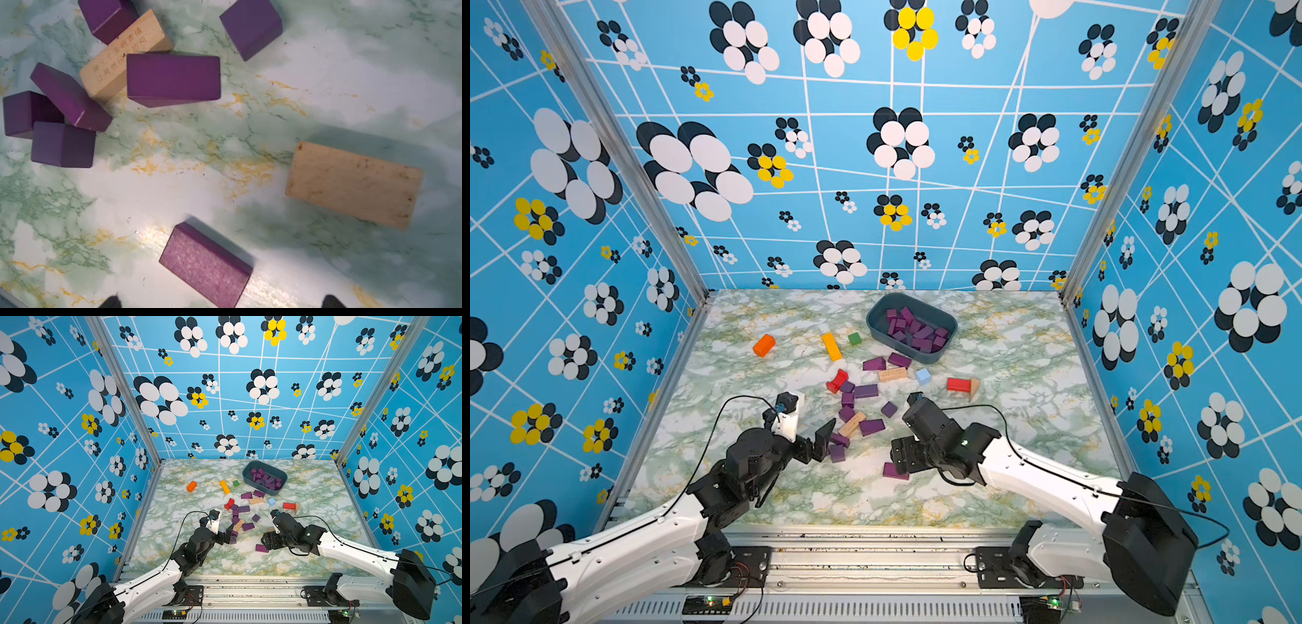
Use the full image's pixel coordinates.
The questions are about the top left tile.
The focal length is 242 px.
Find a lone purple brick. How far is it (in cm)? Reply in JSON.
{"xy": [206, 266], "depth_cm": 16.1}
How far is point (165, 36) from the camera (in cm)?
17.5
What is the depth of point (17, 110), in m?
0.195
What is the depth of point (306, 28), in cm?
16.1
